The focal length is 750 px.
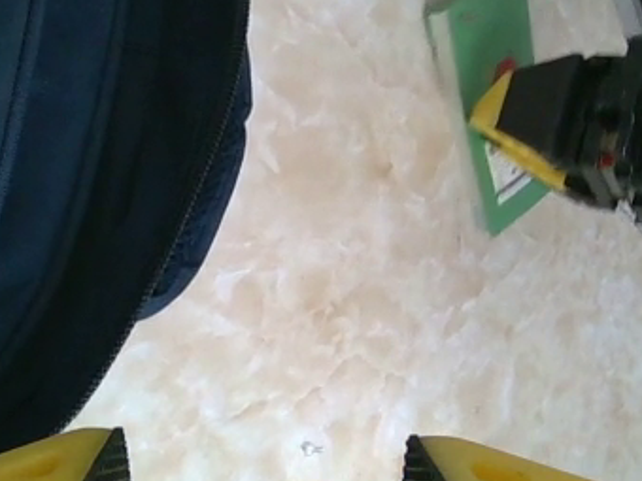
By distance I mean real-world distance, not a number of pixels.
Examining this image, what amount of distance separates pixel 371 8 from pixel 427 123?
0.259 feet

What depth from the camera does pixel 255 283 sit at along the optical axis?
0.355 m

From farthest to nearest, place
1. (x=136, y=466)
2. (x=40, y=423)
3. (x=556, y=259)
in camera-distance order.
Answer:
1. (x=556, y=259)
2. (x=136, y=466)
3. (x=40, y=423)

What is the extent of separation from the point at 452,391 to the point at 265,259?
0.591ft

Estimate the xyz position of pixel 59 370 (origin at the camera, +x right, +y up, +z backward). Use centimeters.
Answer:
(-6.1, -3.0, -17.0)

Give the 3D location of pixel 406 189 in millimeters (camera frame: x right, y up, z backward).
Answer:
(49, 30, -435)

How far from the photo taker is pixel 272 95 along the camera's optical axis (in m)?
0.357

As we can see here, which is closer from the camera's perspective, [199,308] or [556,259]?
[199,308]

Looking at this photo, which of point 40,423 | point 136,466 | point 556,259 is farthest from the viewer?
point 556,259

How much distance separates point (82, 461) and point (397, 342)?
364 millimetres

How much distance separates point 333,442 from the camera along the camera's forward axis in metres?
0.399

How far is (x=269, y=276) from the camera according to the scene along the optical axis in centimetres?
36.1

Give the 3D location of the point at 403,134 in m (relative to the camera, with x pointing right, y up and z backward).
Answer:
(0.046, 0.061, -0.429)

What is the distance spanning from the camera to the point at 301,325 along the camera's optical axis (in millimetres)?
378

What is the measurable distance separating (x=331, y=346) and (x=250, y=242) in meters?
0.080

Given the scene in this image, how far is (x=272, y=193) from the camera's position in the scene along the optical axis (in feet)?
1.181

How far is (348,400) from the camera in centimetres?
40.7

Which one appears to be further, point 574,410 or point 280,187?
point 574,410

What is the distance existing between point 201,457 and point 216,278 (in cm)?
8.1

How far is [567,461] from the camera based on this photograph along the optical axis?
590 millimetres

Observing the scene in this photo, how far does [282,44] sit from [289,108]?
0.103 feet

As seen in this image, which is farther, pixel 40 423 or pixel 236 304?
pixel 236 304

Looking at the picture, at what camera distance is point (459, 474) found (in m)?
0.081
